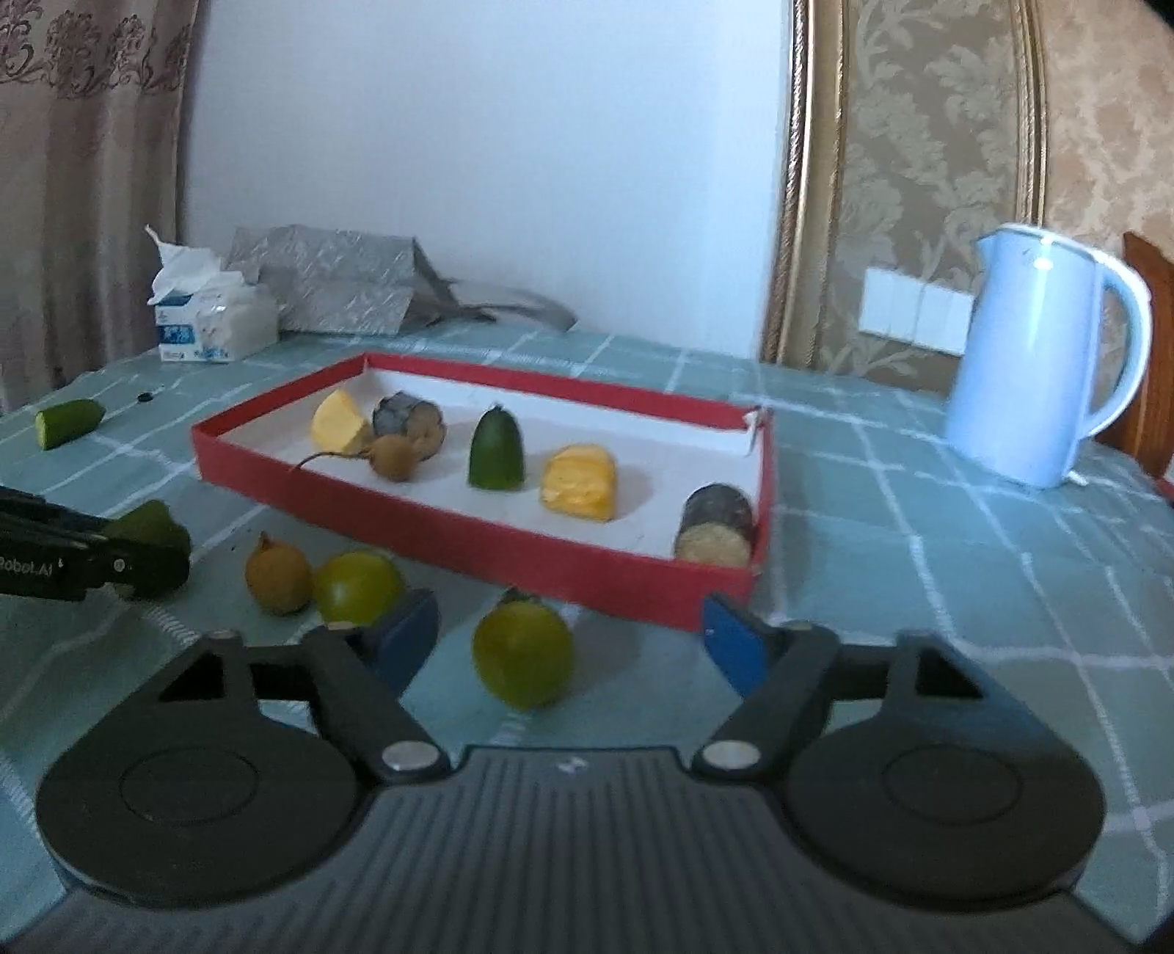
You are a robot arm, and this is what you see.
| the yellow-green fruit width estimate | 3.6 cm. |
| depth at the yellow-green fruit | 16.2 cm. |
